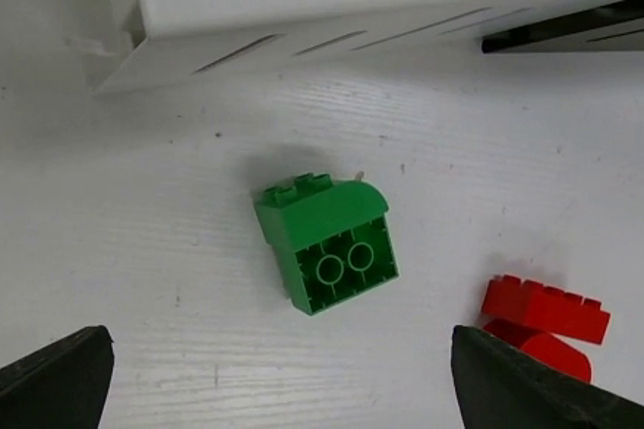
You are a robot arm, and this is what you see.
Prompt: To keep a tool well away from the small green studded plastic brick @ (322, 224), on which side of the red lego @ (524, 303) should it wait, right or left in the image?
Response: Right.

Prompt: Reading the image line by line, starting at the top like a page of text, which of the red lego @ (524, 303) or the small green studded plastic brick @ (322, 224) comes earlier?
Response: The small green studded plastic brick.

Prompt: If the small green studded plastic brick @ (322, 224) and the red lego @ (524, 303) were swept rightward together in the camera's view, which of the small green studded plastic brick @ (322, 224) or the red lego @ (524, 303) would be at the back, liable to be bumped from behind?
Response: The small green studded plastic brick.

